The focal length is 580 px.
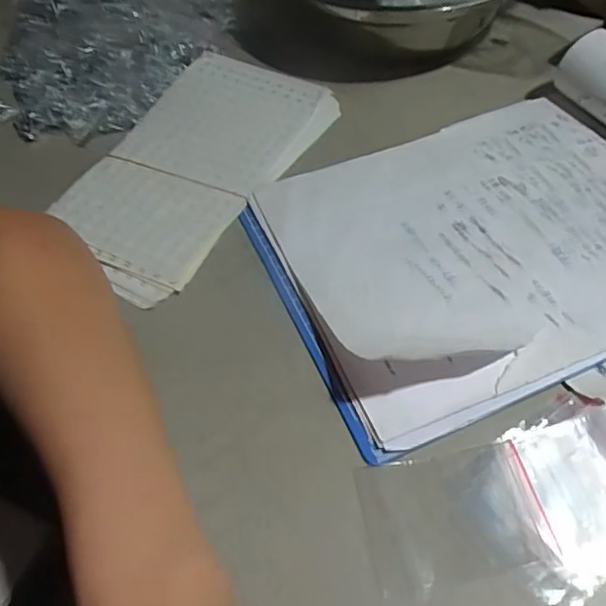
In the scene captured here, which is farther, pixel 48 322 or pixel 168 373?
pixel 168 373

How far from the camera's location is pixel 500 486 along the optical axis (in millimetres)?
291

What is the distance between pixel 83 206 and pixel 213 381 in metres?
0.188

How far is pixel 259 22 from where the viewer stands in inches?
24.26

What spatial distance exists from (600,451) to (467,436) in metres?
0.066

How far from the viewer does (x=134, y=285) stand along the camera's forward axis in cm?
39.2

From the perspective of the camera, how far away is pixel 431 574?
279 mm

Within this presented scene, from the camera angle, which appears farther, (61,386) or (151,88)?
(151,88)

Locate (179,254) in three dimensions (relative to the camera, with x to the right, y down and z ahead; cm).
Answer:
(-8.3, -3.3, 38.9)

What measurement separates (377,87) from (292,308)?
27.4 centimetres

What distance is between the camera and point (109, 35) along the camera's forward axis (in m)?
0.556

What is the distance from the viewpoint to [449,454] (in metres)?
0.304

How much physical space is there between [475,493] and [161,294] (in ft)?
0.743

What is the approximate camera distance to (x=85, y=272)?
1.091 feet

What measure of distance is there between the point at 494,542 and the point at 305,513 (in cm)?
9.3

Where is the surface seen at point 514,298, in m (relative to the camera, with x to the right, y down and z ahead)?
(0.130, -0.003, 0.356)

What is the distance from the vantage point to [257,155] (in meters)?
0.462

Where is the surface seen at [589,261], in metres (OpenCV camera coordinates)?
(0.183, -0.026, 0.371)

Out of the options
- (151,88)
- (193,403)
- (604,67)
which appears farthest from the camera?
(151,88)

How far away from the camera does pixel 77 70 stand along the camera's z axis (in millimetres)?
548

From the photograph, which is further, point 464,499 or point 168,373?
point 168,373

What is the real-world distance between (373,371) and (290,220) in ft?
0.447

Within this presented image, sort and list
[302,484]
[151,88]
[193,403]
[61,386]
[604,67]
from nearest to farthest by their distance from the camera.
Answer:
[61,386] < [302,484] < [193,403] < [604,67] < [151,88]
